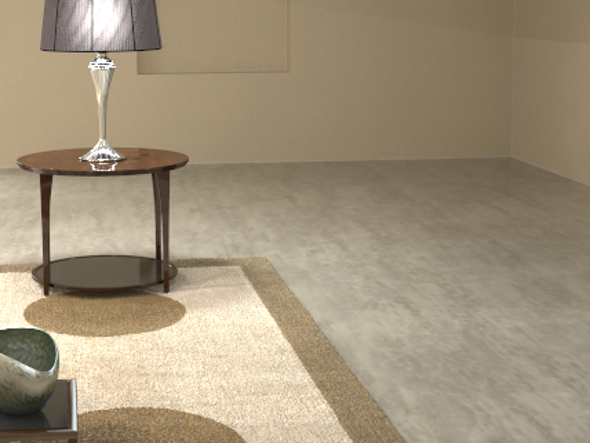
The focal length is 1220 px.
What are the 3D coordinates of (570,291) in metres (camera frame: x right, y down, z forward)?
(1.04, 0.26, 4.84)

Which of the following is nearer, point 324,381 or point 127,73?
point 324,381

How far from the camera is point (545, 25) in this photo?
791 centimetres

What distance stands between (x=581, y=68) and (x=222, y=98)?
2.29 metres

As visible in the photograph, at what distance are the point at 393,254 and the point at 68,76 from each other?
10.8 feet

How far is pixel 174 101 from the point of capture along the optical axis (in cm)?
809

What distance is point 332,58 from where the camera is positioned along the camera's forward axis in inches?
324

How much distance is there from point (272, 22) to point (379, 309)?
4.10 metres

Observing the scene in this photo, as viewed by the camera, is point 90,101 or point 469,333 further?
point 90,101

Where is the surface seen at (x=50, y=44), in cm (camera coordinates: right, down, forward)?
(-92, -66, 450)

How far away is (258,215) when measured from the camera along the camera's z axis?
249 inches

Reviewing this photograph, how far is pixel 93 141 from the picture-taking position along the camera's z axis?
26.3 feet

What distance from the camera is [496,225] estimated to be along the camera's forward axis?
20.2 feet

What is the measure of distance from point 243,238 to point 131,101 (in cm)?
256

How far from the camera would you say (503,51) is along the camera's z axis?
8.45 metres

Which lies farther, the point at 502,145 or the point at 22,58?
the point at 502,145

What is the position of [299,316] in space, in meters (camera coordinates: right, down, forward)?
(0.01, 0.33, 4.36)

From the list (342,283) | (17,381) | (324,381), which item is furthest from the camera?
(342,283)

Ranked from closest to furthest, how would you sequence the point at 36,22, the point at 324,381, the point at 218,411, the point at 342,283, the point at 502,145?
the point at 218,411 → the point at 324,381 → the point at 342,283 → the point at 36,22 → the point at 502,145

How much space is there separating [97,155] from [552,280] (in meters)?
1.87

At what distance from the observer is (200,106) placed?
8.12m

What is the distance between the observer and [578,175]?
753 centimetres

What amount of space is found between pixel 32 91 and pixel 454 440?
5292mm
